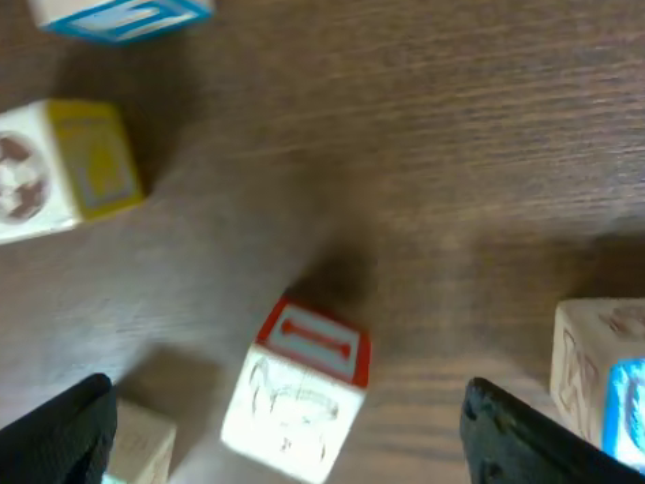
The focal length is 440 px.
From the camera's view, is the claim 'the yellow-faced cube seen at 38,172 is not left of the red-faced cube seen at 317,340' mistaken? yes
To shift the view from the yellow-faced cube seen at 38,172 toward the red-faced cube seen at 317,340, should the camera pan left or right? right
